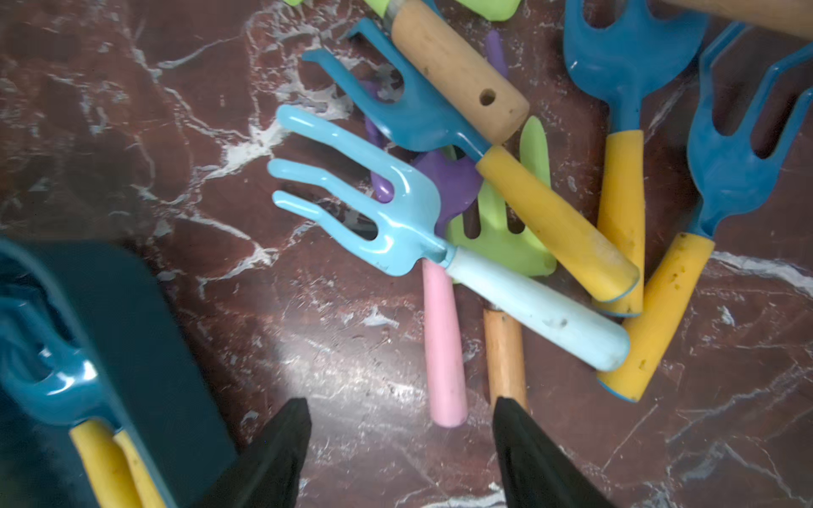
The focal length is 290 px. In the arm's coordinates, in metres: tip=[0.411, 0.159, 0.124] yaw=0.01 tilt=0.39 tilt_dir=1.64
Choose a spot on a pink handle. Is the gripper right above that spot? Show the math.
Pink handle: at (441, 343)
Spot straight below the gripper: (404, 314)
Offset right in the picture ≈ 0.023 m
Offset up in the picture ≈ -0.010 m
Picture right, in the arm's axes = (cos(yaw), sin(yaw)) = (cos(0.01), sin(0.01)) = (1.000, 0.010)
Picture up, in the arm's axes = (-sin(yaw), cos(yaw)) = (-0.010, 1.000)
Move = offset right · picture right + offset up · picture up = 0.023 · (1.000, 0.010) + (-0.010) · (-0.010, 1.000) = (0.023, -0.010) m
Target = tip + move = (0.411, 0.159) + (0.023, -0.010) = (0.434, 0.149) m
Distance to move = √(0.023² + (-0.010)²) = 0.025 m
Lined up (within 0.02 m)? 0.025 ≥ 0.02, so no
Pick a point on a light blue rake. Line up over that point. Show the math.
Light blue rake: at (405, 225)
Spot straight below the gripper: (404, 314)
Offset right in the picture ≈ 0.001 m
Offset up in the picture ≈ 0.058 m
Picture right, in the arm's axes = (cos(yaw), sin(yaw)) = (cos(0.01), sin(0.01)) = (1.000, 0.010)
Picture up, in the arm's axes = (-sin(yaw), cos(yaw)) = (-0.010, 1.000)
Move = offset right · picture right + offset up · picture up = 0.001 · (1.000, 0.010) + 0.058 · (-0.010, 1.000) = (0.000, 0.058) m
Target = tip + move = (0.411, 0.159) + (0.000, 0.058) = (0.411, 0.217) m
Distance to move = √(0.000² + 0.058²) = 0.058 m
Already lined up (within 0.02 m)? 0.058 ≥ 0.02, so no
